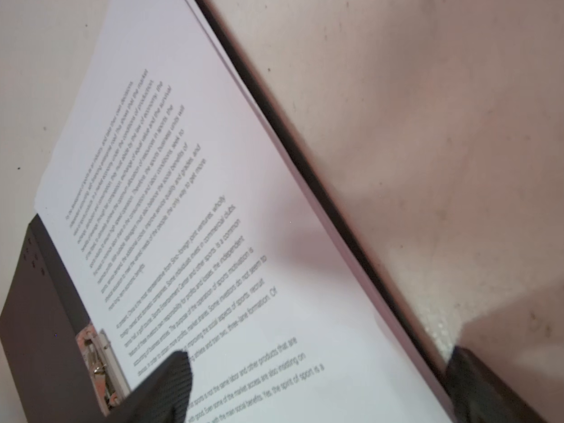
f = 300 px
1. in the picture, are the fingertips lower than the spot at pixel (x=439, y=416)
no
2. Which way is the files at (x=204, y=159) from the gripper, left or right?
left
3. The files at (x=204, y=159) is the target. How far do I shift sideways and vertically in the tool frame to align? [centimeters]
left by 5.2 cm, then up by 3.6 cm
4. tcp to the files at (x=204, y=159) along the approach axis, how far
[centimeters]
7.7 cm
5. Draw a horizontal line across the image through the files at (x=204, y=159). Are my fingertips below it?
yes
